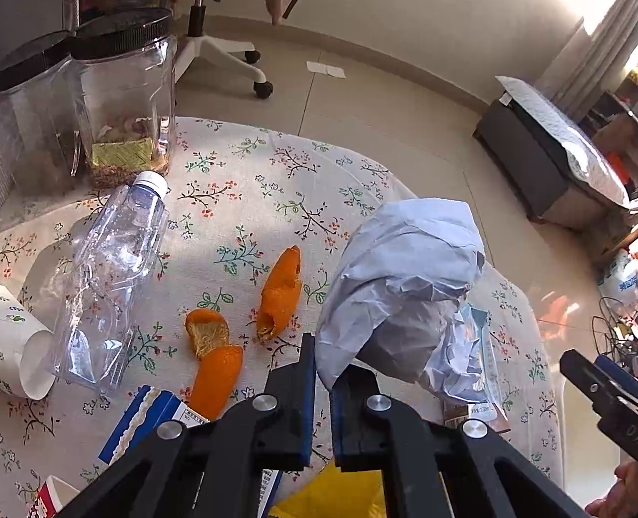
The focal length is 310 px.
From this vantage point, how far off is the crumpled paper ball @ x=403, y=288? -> 8.9cm
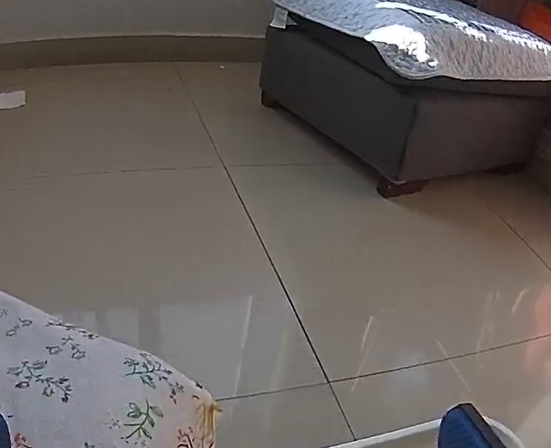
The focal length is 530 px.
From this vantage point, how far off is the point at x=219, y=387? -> 64.6cm
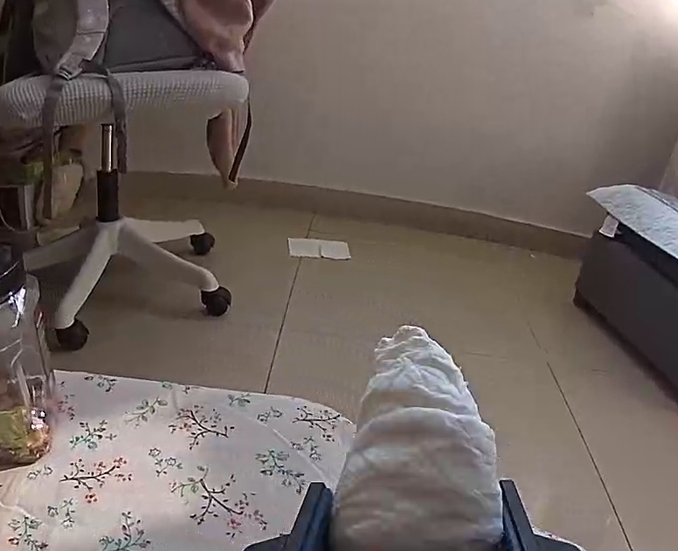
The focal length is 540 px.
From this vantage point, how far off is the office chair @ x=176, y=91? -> 86.0cm
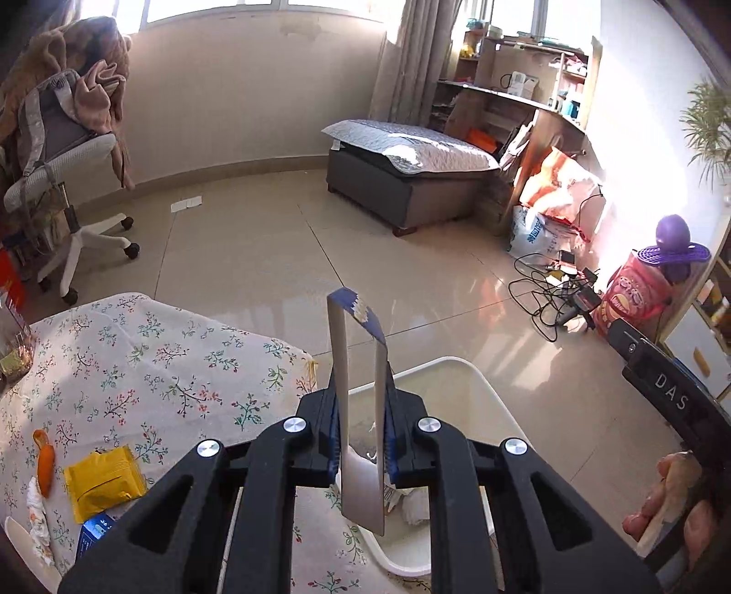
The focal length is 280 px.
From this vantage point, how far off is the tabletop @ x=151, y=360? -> 29.6cm
